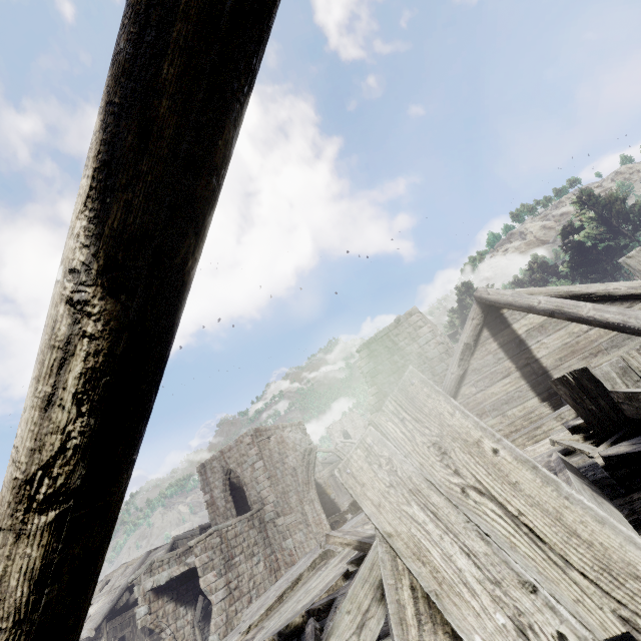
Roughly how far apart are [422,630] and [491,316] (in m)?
9.10

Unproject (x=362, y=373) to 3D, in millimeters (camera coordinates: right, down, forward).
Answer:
(2954, 3738, 22781)

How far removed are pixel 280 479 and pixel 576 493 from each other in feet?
70.2

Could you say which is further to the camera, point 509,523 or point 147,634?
point 147,634

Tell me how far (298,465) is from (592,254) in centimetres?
4481

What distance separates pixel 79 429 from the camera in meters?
1.17

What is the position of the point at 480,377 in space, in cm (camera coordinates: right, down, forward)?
(440, 156, 883)

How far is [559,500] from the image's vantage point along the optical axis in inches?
34.0

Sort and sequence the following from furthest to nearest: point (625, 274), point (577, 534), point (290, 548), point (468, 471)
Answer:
point (625, 274) > point (290, 548) > point (468, 471) > point (577, 534)

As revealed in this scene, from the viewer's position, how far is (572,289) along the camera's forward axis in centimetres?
784

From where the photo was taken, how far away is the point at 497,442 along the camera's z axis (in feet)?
3.24

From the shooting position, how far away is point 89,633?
20.0 m

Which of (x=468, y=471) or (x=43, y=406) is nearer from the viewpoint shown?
(x=468, y=471)

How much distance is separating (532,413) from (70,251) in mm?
9524

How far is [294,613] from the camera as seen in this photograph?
129 inches

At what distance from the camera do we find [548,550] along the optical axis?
841 millimetres

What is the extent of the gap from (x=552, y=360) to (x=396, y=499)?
348 inches

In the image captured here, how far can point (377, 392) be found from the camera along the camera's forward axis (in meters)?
17.8

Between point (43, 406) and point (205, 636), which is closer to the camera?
point (43, 406)

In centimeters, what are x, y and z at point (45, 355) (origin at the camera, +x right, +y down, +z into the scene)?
(-96, 12, 112)

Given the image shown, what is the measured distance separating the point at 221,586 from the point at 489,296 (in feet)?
57.2

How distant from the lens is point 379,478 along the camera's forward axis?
116 centimetres

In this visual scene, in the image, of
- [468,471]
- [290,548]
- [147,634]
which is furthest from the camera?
[147,634]
